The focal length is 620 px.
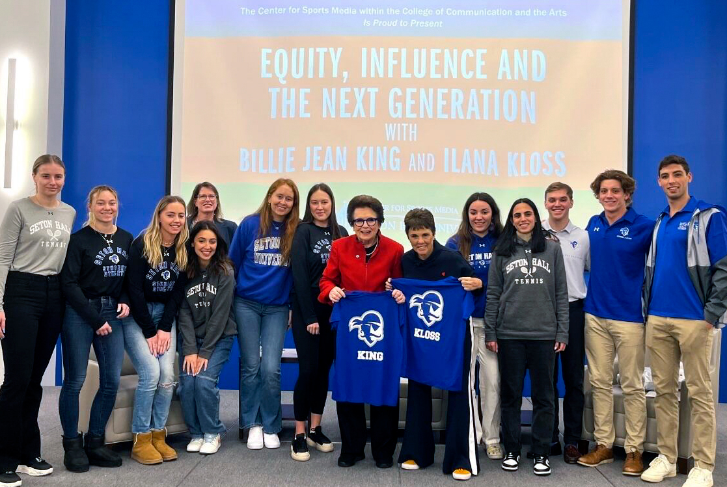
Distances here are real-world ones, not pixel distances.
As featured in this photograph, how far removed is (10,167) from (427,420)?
4031mm

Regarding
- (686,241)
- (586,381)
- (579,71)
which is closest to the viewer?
(686,241)

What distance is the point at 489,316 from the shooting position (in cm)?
331

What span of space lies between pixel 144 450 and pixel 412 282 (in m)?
1.71

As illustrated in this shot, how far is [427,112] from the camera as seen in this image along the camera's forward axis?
16.9ft

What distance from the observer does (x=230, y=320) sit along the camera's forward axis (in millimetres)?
3638

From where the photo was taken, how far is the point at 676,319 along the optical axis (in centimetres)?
307

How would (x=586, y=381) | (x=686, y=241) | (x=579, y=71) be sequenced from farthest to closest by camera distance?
1. (x=579, y=71)
2. (x=586, y=381)
3. (x=686, y=241)

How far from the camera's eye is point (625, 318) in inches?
129

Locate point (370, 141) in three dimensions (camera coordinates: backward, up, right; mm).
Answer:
(-5189, 856, 60)

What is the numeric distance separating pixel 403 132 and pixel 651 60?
216 cm

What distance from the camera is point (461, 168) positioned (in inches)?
202

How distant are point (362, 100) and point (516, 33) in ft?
4.58

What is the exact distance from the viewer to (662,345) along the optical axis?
316cm

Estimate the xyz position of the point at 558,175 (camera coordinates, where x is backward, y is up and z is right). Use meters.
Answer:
(-5.13, 0.57, 1.62)

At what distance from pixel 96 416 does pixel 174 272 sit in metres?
0.86

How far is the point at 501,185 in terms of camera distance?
5130 millimetres

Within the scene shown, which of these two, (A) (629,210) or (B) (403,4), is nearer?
(A) (629,210)

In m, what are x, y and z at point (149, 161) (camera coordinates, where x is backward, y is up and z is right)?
(-5.31, 0.70, -1.83)

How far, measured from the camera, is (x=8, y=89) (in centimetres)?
514

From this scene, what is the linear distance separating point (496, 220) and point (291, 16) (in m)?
2.75

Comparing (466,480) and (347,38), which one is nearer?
(466,480)

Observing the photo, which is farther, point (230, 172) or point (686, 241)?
point (230, 172)
